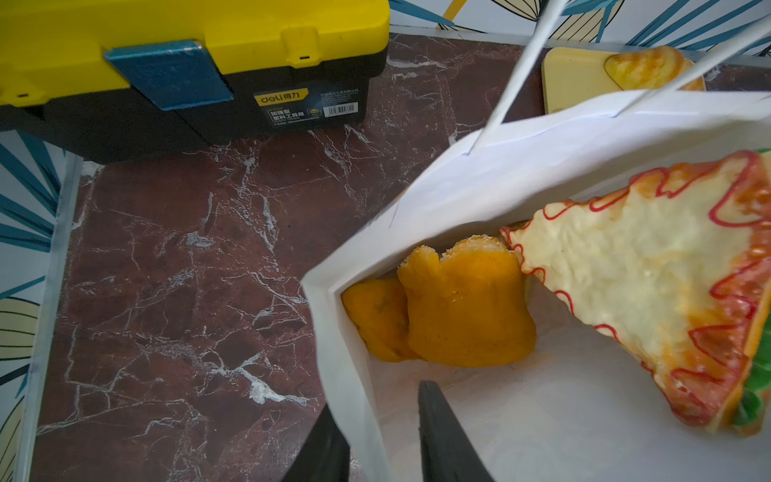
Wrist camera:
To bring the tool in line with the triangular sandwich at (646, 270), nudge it right.
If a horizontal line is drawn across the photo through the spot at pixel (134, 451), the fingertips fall above it.
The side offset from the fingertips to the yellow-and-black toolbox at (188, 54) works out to 0.146m left.
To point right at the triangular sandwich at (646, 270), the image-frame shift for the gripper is up.
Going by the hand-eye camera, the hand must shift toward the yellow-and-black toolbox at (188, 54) up.
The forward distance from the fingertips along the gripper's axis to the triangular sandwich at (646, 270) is 0.025m.
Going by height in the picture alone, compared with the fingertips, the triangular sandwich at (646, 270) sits higher.
